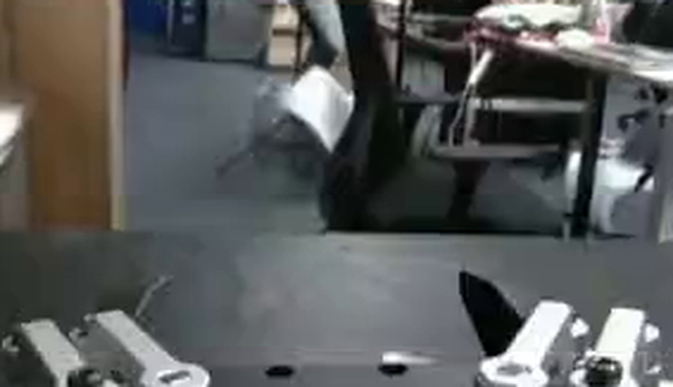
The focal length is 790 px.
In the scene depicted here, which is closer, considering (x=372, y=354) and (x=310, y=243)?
(x=372, y=354)

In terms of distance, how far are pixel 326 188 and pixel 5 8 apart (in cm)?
94.1

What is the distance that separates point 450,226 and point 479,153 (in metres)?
0.183

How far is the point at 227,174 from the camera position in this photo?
3.517m

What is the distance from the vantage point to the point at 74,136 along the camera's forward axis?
114.5 centimetres

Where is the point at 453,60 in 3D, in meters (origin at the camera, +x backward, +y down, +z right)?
(-2.423, -0.414, 0.357)

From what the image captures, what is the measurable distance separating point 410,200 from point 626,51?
742 millimetres

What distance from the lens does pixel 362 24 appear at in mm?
1689

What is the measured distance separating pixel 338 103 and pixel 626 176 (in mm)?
1284

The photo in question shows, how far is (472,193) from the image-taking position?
166.0cm

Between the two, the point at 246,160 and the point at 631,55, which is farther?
the point at 246,160

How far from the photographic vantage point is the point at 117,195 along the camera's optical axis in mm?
1118

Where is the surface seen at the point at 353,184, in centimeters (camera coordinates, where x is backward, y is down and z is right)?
(-184.5, -2.6, 3.6)

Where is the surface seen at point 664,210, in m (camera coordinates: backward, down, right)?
(-1.907, 0.033, 0.766)

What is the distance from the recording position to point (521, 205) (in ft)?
6.011

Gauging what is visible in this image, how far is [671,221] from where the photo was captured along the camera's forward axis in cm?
192.5

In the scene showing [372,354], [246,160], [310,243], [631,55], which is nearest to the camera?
[372,354]

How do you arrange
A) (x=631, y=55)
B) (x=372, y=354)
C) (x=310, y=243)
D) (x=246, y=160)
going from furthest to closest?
(x=246, y=160) → (x=631, y=55) → (x=310, y=243) → (x=372, y=354)

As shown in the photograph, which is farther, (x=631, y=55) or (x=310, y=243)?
(x=631, y=55)

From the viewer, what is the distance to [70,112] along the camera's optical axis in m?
1.142

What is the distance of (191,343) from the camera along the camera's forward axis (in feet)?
1.605

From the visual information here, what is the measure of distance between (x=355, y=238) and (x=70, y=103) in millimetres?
649

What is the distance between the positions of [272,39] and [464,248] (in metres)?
5.463
